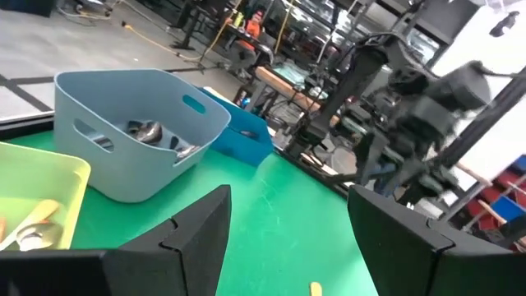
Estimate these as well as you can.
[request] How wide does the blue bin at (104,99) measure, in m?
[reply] 0.263 m
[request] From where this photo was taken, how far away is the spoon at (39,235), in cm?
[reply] 26.9 cm
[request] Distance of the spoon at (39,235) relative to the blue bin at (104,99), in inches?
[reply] 9.4 in
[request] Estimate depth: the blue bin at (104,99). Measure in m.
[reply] 0.433 m
